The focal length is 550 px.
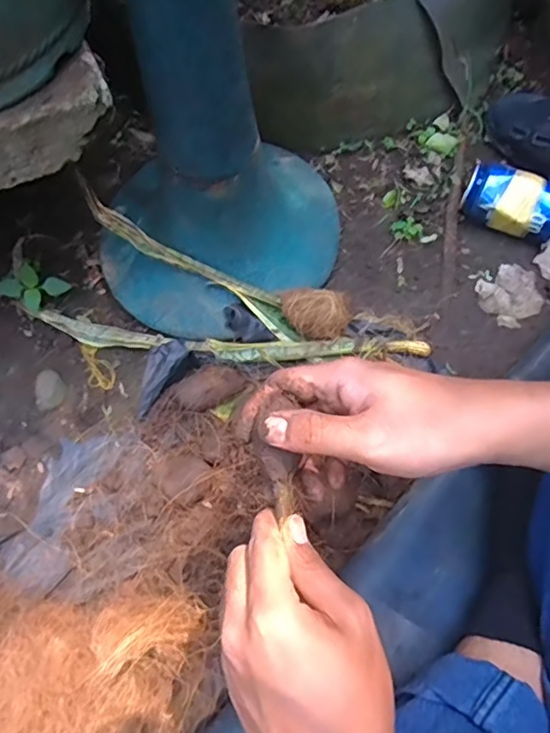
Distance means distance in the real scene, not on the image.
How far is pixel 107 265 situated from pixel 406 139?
404 millimetres

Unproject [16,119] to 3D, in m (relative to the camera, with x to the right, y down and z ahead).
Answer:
(-0.179, -0.171, 0.383)

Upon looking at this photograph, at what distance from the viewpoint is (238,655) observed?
269mm

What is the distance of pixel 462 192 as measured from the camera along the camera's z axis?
0.673 meters

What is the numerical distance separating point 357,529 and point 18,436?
372 mm

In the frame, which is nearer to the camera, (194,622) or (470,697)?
(470,697)

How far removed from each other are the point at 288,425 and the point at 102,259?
0.440m

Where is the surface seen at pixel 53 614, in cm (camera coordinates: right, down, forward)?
(-19.2, 21.5, 47.9)

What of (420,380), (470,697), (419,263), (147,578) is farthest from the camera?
(419,263)

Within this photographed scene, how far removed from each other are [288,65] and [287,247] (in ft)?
0.648

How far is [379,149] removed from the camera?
0.707 metres

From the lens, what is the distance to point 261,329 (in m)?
0.600

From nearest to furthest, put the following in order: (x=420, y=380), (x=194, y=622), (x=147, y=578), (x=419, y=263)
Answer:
1. (x=420, y=380)
2. (x=194, y=622)
3. (x=147, y=578)
4. (x=419, y=263)

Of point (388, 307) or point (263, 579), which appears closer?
point (263, 579)

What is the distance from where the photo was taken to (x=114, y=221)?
0.559m

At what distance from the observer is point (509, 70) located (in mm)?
717

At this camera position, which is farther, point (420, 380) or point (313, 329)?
point (313, 329)

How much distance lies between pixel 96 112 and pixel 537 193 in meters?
0.476

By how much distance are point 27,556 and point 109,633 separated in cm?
17.7

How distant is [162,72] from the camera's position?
403mm

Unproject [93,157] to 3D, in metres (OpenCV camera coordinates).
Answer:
(-0.228, -0.262, 0.695)

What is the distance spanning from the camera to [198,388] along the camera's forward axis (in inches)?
22.25

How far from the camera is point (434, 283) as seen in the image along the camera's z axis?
2.104ft
